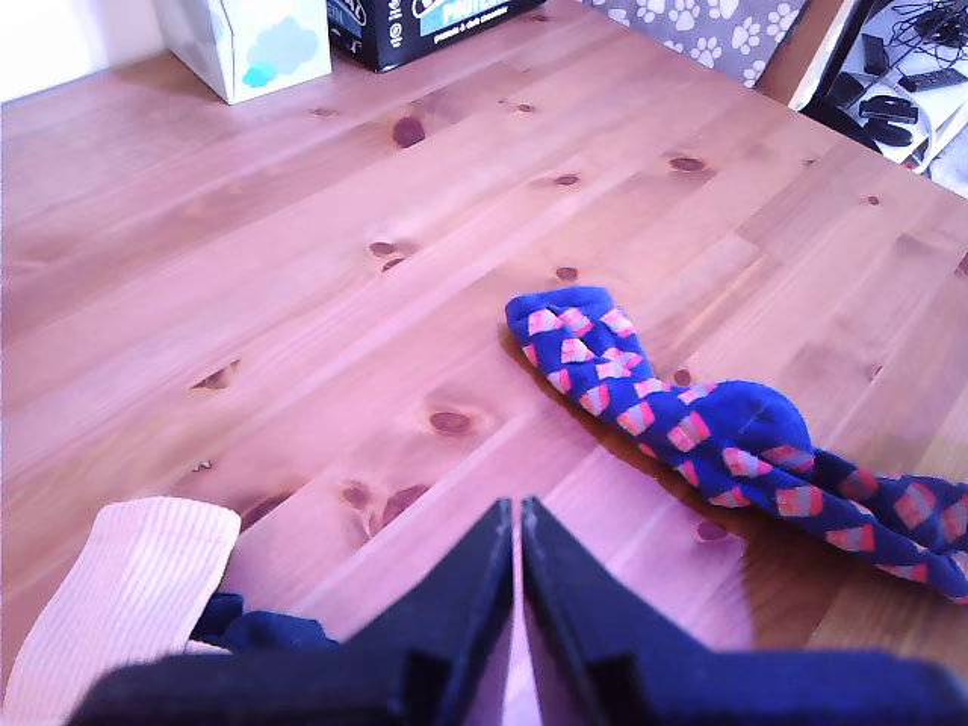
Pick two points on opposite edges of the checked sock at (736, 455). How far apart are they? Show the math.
Physical size: about 6.5 cm
Opposite edges: (712, 500), (772, 389)
Size in the image = sqrt((772 - 712)^2 + (500 - 389)^2) = 126 px
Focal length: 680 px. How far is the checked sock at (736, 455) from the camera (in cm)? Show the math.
Distance = focal length * physical size / size in the image = 680 * 6.5 / 126 = 35.1 cm
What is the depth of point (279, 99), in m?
0.570
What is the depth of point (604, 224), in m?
0.512
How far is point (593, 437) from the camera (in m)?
0.394
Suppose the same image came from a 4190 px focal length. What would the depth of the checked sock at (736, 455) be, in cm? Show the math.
Distance = focal length * physical size / size in the image = 4190 * 6.5 / 126 = 216.2 cm
